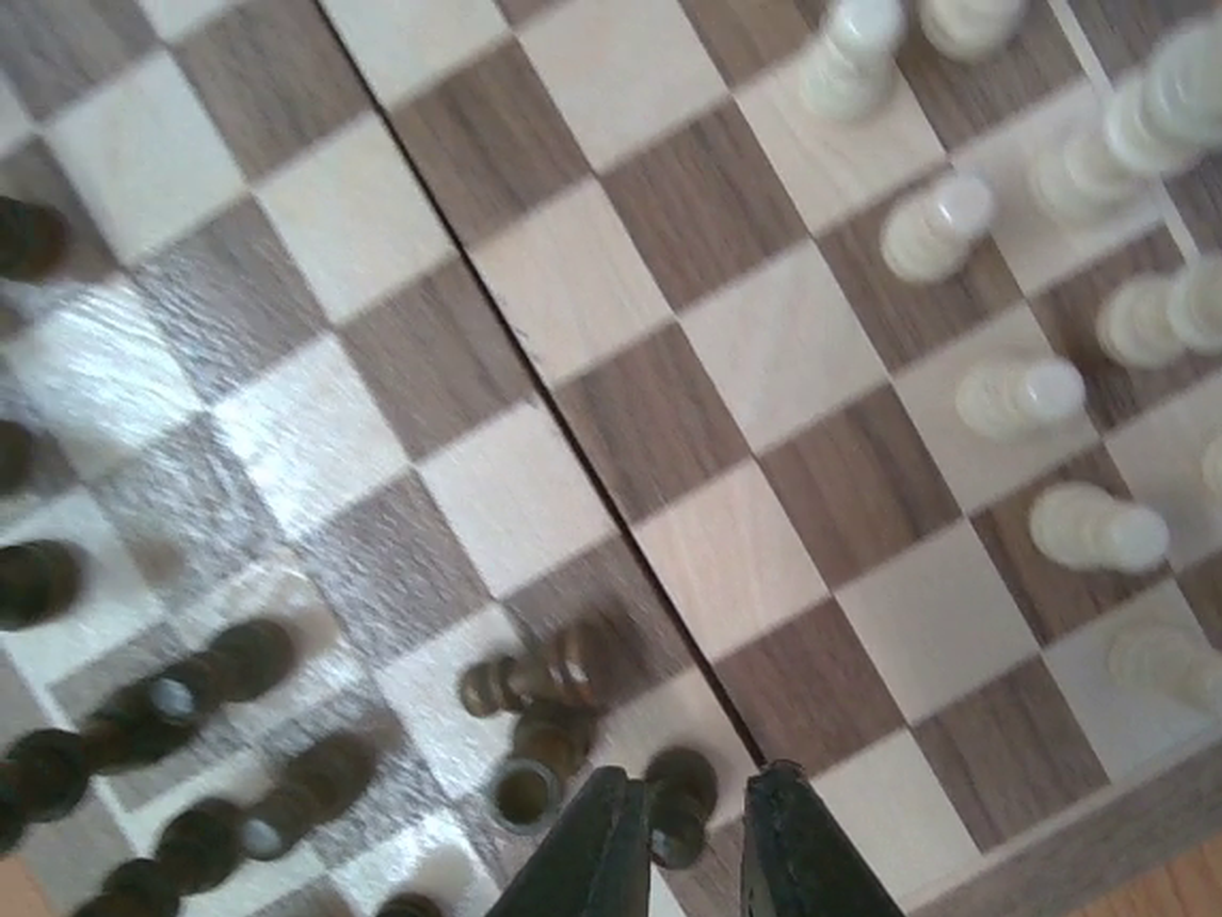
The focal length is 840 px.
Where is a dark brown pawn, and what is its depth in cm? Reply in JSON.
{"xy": [325, 779], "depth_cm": 15.7}
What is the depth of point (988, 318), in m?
0.159
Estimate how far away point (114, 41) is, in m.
0.157
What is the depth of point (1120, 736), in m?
0.164
